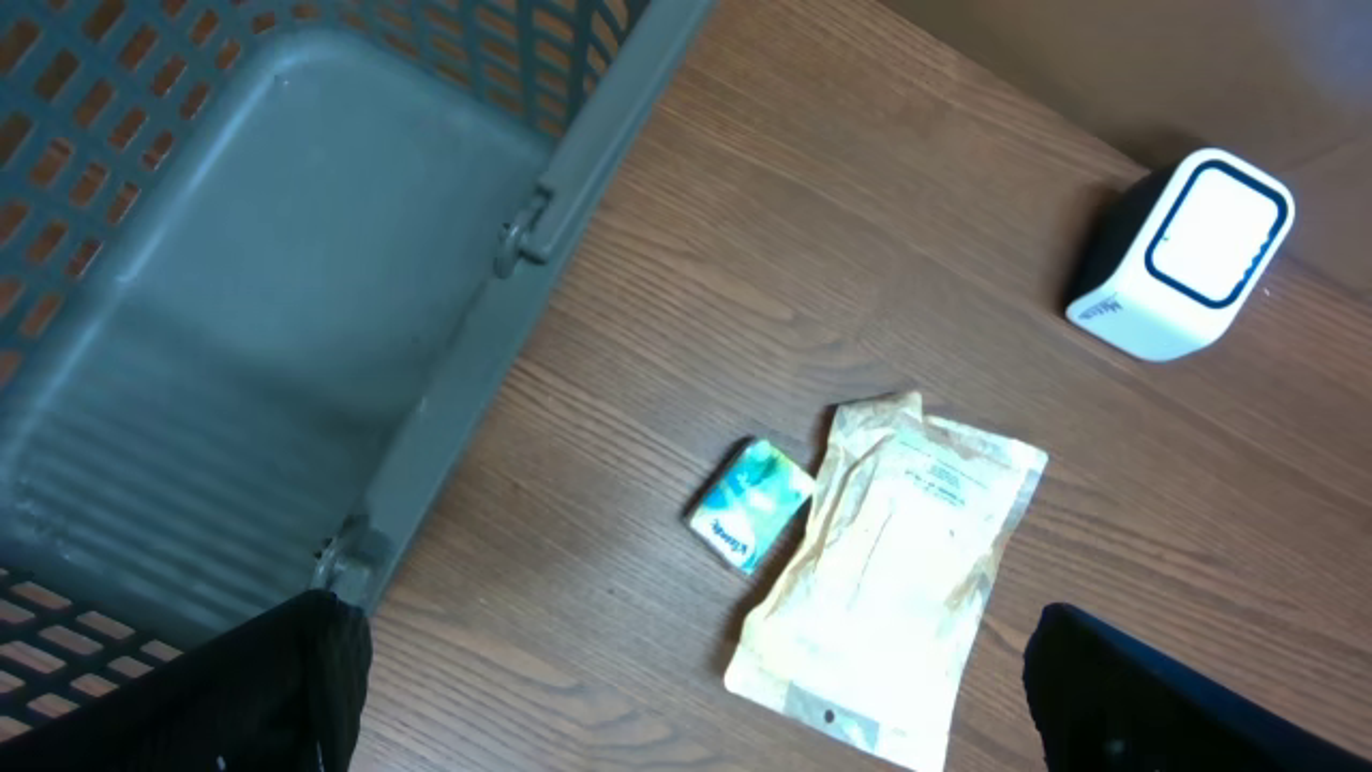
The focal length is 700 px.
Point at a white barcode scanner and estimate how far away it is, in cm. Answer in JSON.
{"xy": [1192, 232], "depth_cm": 45.8}
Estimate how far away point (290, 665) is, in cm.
8.2
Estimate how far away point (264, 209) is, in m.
0.417
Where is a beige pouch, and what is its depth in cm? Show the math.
Pixel: (860, 631)
Edges: (829, 731), (952, 423)
Span in the image = √((952 − 829)² + (731 − 423)²) = 332 px
Physical span ≈ 21.8 cm
Distance from the camera = focal length × physical span / span in the image = 700 × 21.8 / 332 = 46.0 cm
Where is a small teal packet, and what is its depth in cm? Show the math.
Pixel: (759, 492)
Edges: (716, 549), (785, 457)
Span in the image = √((785 − 716)² + (549 − 457)²) = 115 px
Physical span ≈ 7.3 cm
Distance from the camera = focal length × physical span / span in the image = 700 × 7.3 / 115 = 44.4 cm
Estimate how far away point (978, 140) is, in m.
0.530
